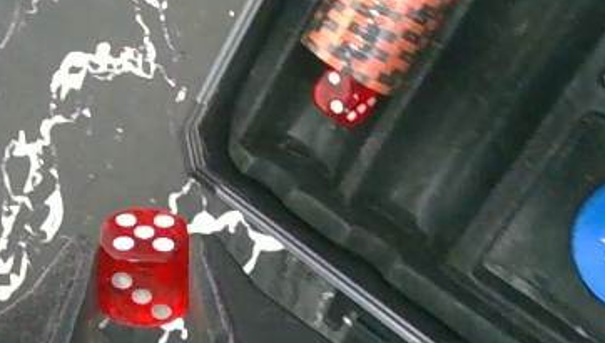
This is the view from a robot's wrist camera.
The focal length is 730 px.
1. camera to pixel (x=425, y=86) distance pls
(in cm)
26.9 centimetres
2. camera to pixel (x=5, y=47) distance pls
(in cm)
37.3 centimetres
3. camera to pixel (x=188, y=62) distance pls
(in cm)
33.1 centimetres
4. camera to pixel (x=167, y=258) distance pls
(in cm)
13.0 centimetres
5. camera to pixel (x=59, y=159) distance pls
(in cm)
36.4 centimetres
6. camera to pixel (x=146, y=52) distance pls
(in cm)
33.9 centimetres
